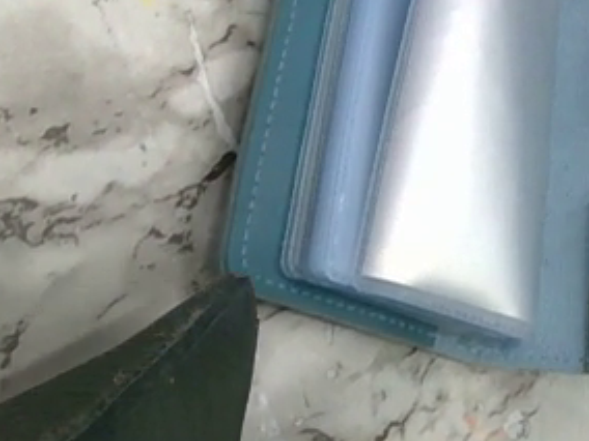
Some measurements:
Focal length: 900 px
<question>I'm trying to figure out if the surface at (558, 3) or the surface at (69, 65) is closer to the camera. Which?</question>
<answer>the surface at (69, 65)</answer>
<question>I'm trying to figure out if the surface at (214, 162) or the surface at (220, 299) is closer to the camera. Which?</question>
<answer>the surface at (220, 299)</answer>
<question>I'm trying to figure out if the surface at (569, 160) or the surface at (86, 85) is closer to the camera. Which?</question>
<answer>the surface at (86, 85)</answer>
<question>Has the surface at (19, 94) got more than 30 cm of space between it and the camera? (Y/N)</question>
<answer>N</answer>
